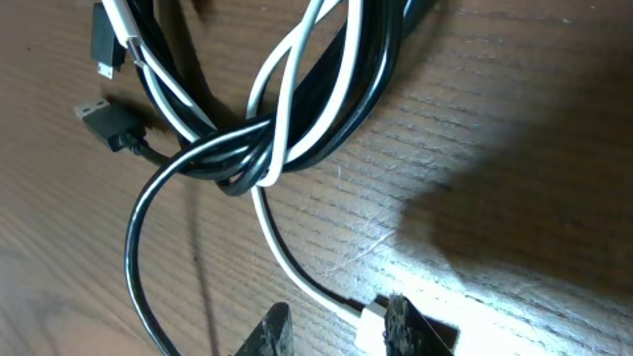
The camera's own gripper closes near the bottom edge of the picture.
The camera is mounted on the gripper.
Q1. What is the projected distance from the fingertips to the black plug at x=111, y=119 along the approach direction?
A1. about 8.4 cm

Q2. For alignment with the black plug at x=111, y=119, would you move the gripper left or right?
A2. left

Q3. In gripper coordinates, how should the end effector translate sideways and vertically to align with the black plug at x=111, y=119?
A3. left by 8.2 cm, then up by 2.9 cm

